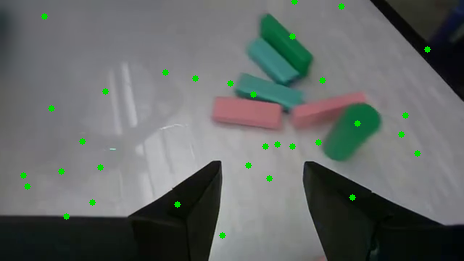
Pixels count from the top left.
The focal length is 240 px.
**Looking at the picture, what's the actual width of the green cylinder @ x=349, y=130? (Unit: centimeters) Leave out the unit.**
2.8

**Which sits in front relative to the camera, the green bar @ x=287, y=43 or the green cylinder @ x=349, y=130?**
green cylinder

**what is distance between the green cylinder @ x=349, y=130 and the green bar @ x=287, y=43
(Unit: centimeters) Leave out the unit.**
13.2

